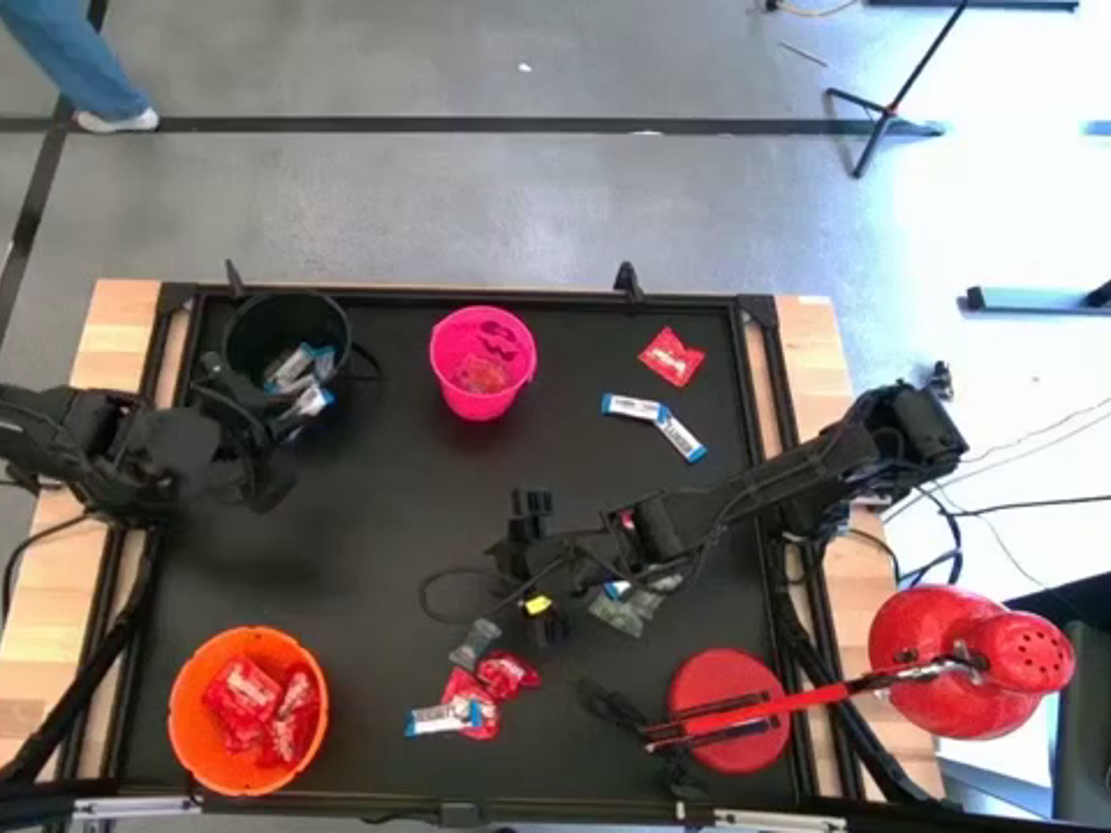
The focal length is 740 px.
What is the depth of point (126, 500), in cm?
92.3
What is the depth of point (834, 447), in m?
0.66
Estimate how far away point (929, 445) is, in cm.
66.6
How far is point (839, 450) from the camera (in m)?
0.66
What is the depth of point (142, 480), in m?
0.75
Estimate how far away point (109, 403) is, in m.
0.72
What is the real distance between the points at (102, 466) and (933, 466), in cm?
76.8
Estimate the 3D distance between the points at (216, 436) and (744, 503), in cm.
52.9
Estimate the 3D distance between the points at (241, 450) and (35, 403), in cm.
20.4
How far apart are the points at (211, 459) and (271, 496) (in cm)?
7.5
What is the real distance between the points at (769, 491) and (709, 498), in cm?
5.5
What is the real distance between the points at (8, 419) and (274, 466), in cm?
25.7
